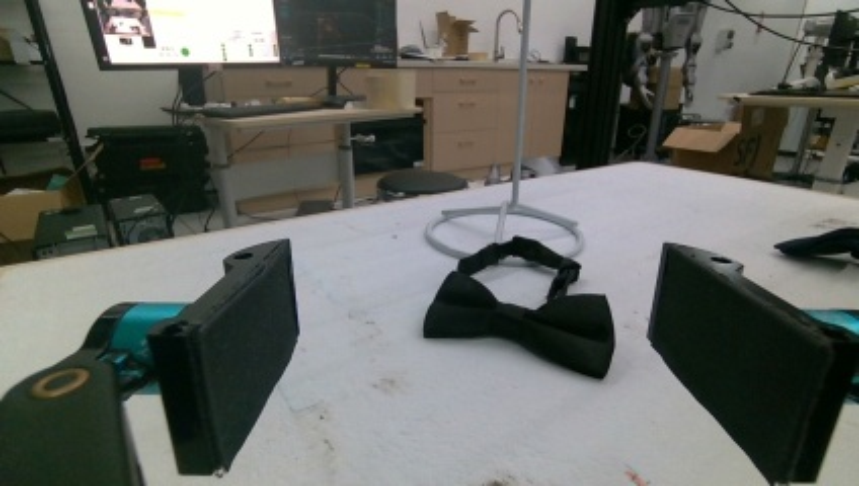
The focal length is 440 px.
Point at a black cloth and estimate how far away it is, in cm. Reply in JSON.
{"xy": [564, 331], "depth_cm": 22.4}
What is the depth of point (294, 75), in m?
2.386
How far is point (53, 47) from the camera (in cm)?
228.0
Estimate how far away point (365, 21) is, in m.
1.869
